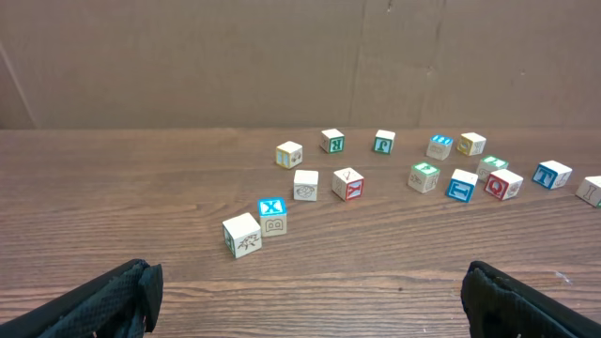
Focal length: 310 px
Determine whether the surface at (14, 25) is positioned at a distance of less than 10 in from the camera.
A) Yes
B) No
B)
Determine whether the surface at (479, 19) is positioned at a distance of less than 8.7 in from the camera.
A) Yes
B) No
B)
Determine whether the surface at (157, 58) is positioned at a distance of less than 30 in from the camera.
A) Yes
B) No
A)
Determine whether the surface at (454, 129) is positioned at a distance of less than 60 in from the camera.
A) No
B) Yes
B)
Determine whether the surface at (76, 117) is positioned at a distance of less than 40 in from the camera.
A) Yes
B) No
A)
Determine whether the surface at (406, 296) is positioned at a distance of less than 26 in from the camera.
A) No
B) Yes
B)
